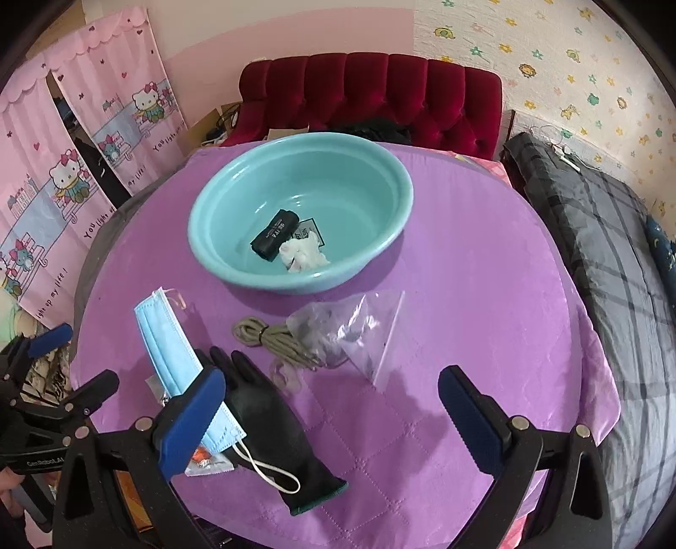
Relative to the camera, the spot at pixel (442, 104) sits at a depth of 32.5 in.
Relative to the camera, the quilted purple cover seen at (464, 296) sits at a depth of 11.3 in.
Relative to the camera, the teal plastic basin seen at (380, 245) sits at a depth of 8.9 in.
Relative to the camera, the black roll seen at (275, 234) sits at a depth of 13.3 in.
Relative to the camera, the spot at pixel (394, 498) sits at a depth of 7.5 in.
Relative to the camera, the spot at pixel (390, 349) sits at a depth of 10.6 in.
